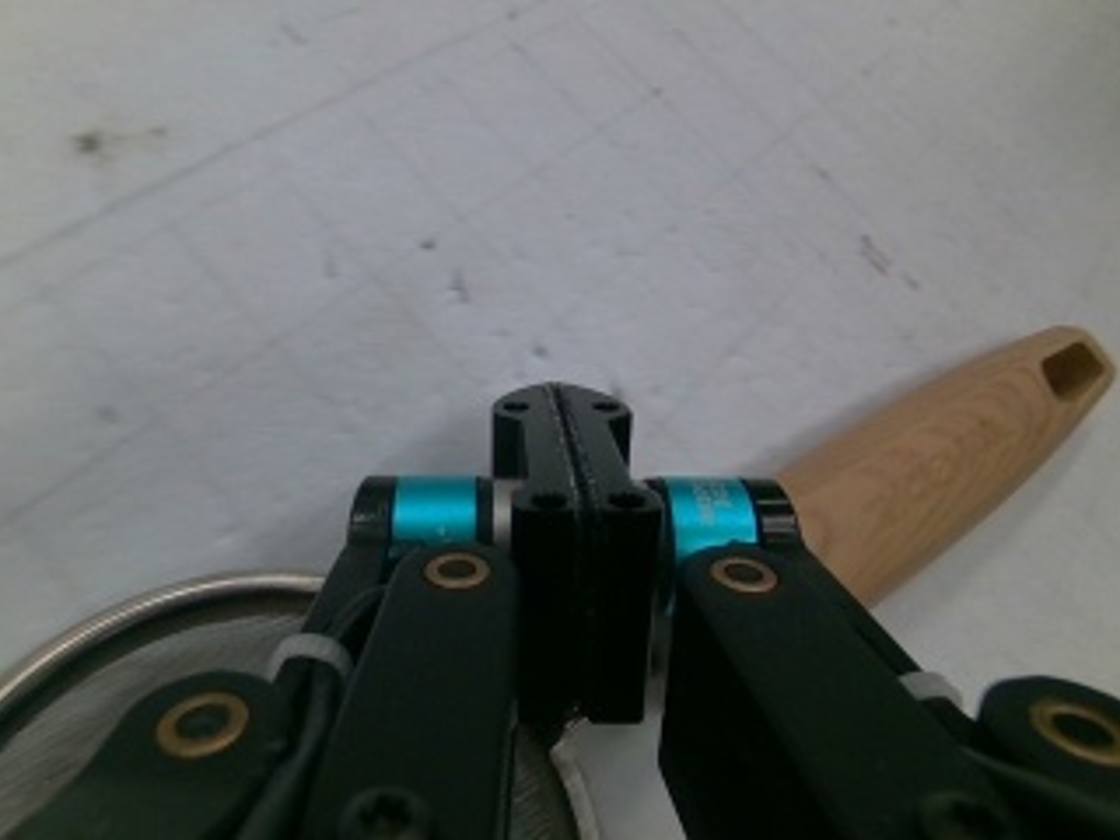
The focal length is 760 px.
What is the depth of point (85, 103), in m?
0.116
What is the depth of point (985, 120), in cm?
19.1
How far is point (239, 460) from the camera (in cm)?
10.2
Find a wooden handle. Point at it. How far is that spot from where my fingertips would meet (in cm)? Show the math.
Where the fingertips would meet: pixel (548, 470), depth ≈ 11.4 cm
Wooden handle: pixel (897, 484), depth ≈ 11.3 cm
Forward = object depth − fingertip depth = 11.3 − 11.4 = -0.1 cm
Right of the fingertips ≈ 5.3 cm
Down from the fingertips ≈ 0.2 cm
Straight-line distance = √(forward² + right² + down²) = √((-0.1)² + 5.3² + 0.2²) = 5.3 cm
